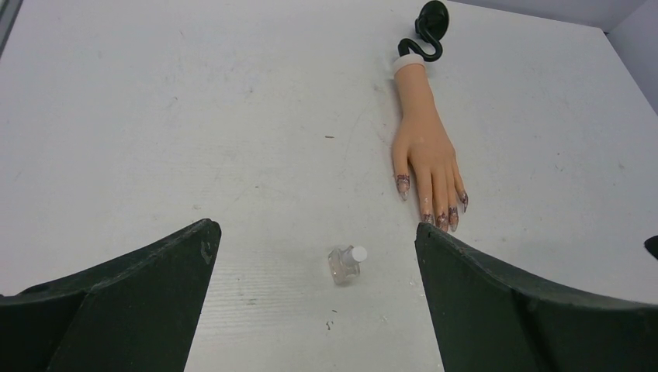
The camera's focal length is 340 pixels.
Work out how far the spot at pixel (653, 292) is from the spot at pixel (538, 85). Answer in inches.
15.0 in
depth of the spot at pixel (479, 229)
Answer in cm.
44.8 cm
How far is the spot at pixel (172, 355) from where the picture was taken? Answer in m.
0.108 m
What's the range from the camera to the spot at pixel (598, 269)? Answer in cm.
46.8 cm
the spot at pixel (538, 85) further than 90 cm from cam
no
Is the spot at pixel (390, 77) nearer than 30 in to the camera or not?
yes
